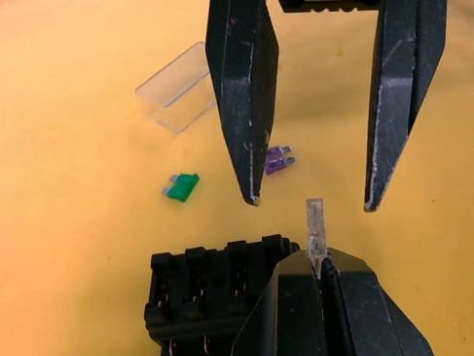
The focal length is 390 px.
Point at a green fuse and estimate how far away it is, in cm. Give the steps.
Location: (185, 182)
Endpoints: (172, 198), (188, 173)
Size in pixels = √((188 − 172)² + (198 − 173)²) = 30 px
Real size ≈ 1.8 cm
Distance = focal length × real size ÷ size in pixels = 390 × 1.8 ÷ 30 = 23.4 cm
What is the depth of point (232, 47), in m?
0.099
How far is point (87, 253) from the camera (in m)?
0.209
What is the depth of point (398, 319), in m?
0.068
